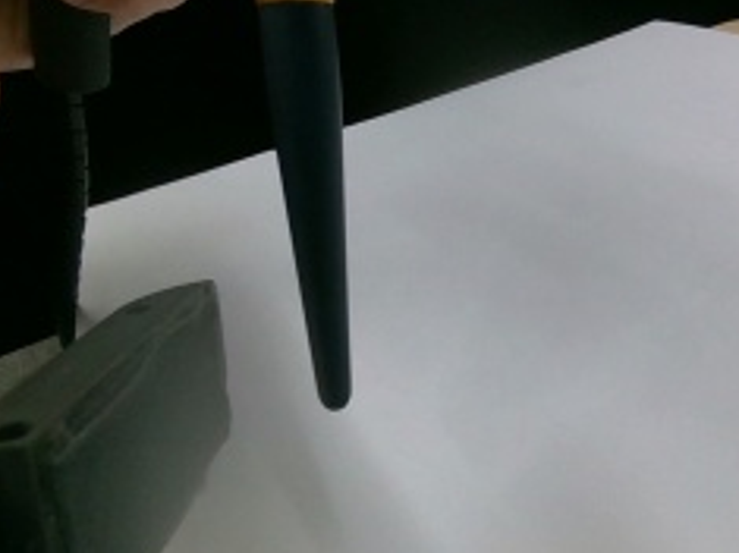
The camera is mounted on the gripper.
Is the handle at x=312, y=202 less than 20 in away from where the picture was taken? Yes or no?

Yes

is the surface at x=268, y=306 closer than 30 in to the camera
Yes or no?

Yes

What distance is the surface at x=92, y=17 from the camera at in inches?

9.4 in

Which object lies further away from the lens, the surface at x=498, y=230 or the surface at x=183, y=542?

The surface at x=498, y=230

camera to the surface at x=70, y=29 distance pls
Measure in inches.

9.5 in

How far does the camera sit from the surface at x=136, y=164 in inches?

37.1 in

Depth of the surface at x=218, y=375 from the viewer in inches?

3.7 in

